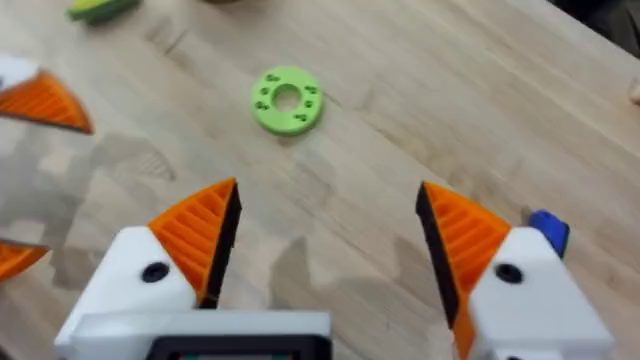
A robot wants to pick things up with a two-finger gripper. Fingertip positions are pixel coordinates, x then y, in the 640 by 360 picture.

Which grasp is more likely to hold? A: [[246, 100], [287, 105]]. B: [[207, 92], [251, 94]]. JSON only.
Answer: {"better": "A", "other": "misses"}

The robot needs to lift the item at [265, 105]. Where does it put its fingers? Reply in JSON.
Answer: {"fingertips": [[244, 99], [291, 104]]}

